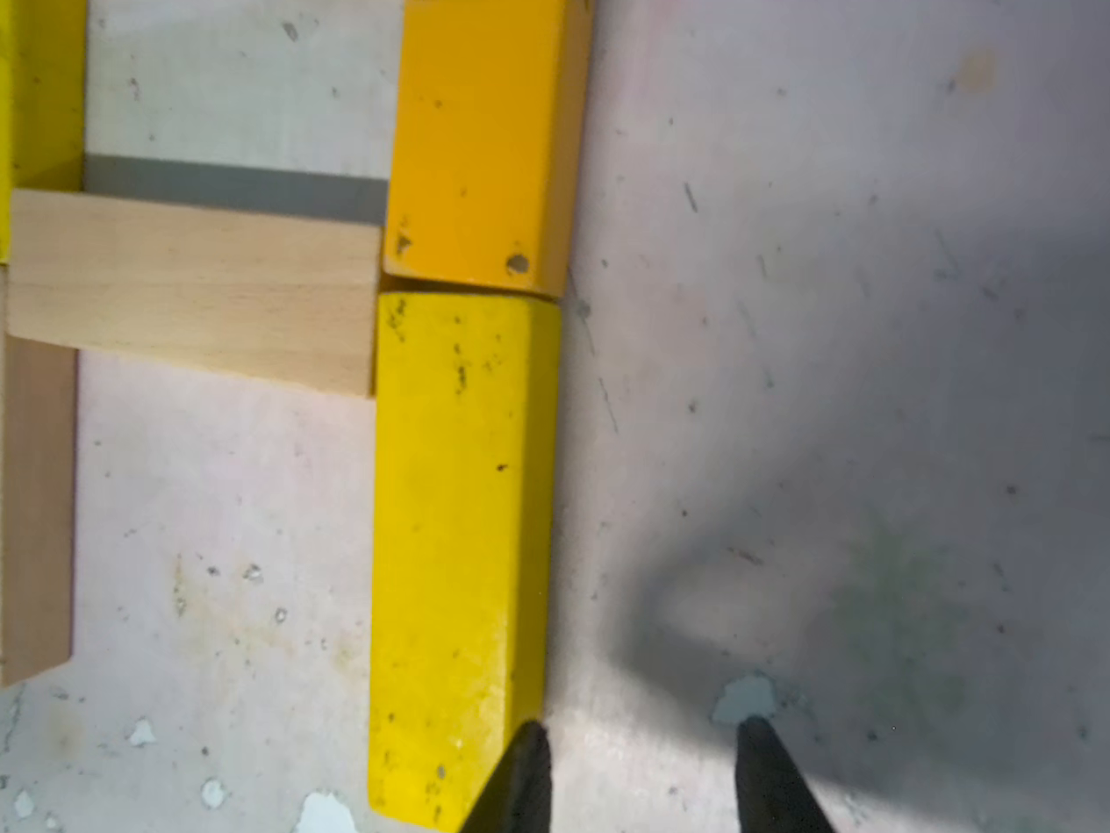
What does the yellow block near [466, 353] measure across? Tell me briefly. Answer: Maybe 3.2 cm.
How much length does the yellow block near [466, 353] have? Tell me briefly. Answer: Roughly 9.1 cm at its longest.
